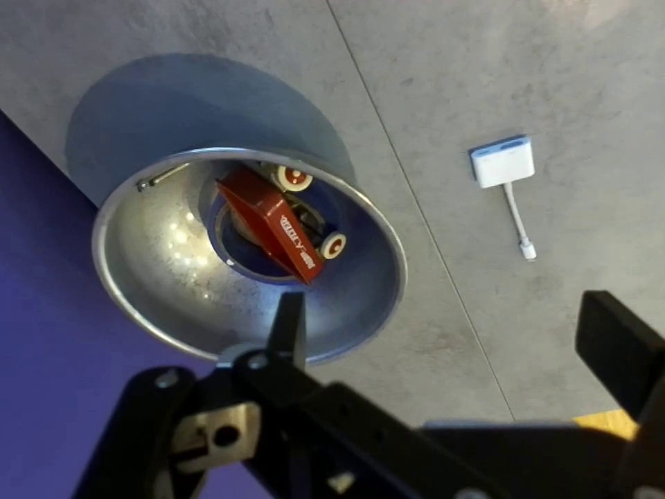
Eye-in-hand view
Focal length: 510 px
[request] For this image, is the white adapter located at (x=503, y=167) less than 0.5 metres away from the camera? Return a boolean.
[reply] True
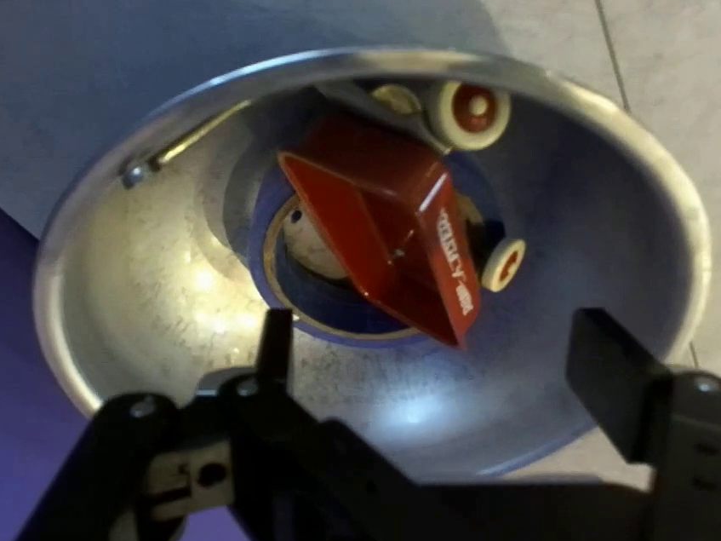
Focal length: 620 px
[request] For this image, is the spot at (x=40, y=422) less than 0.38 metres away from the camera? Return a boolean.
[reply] True
